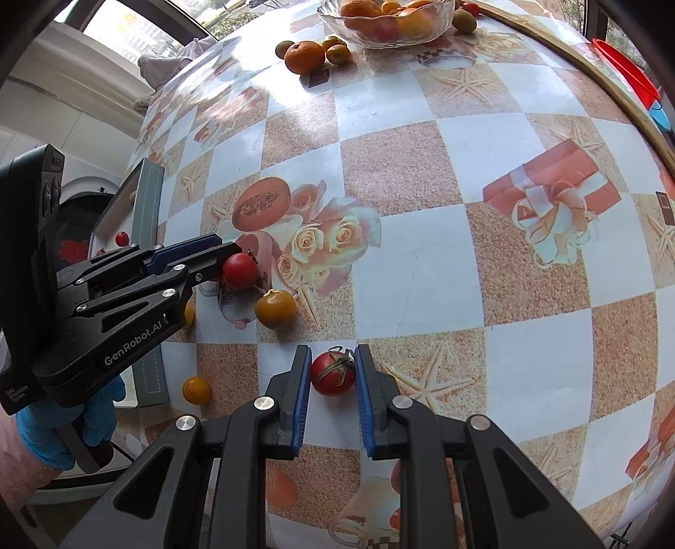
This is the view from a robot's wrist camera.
The real-world distance between the surface at column 380, row 324 and the surface at column 467, row 296 is approximately 5 centimeters.
The image puts the surface at column 444, row 210 at a depth of 12 centimeters.
Between the surface at column 467, row 296 and the surface at column 387, row 218, the object deeper in the scene is the surface at column 387, row 218.
From the surface at column 335, row 500 to the surface at column 387, row 218 it is 17 centimeters.
